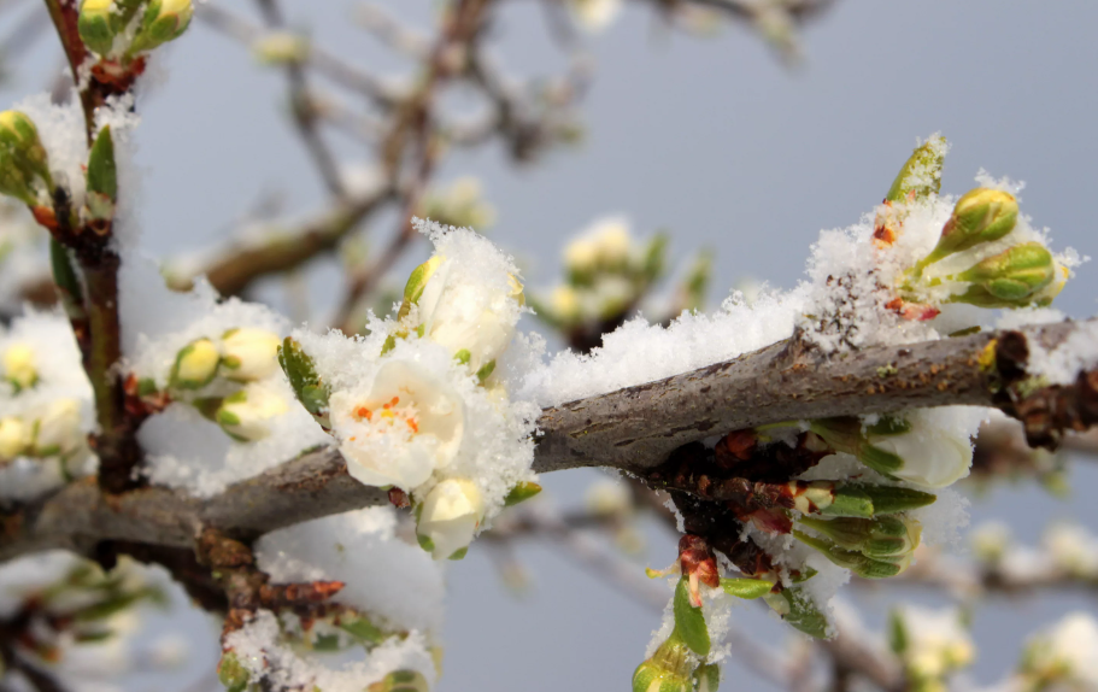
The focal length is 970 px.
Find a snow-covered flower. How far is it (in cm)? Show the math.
Location: (398, 426)
Edge pixels: (340, 447), (463, 403)
Size in the image = √((463 - 340)² + (447 - 403)²) = 131 px
Real size ≈ 1.3 cm
Distance = focal length × real size / size in the image = 970 × 1.3 / 131 = 9.6 cm
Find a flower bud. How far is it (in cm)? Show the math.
Location: (870, 534)
Edge pixels: (799, 522), (919, 538)
Size in the image = √((919 - 799)² + (538 - 522)²) = 121 px
Real size ≈ 1.2 cm
Distance = focal length × real size / size in the image = 970 × 1.2 / 121 = 9.6 cm
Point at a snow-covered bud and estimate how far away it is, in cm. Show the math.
Location: (902, 449)
Edge pixels: (812, 428), (970, 464)
Size in the image = √((970 - 812)² + (464 - 428)²) = 162 px
Real size ≈ 1.5 cm
Distance = focal length × real size / size in the image = 970 × 1.5 / 162 = 9.0 cm
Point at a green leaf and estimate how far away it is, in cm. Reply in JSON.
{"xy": [690, 620], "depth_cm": 9.9}
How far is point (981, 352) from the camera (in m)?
0.08
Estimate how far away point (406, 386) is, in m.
0.09
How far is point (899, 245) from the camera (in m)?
0.10
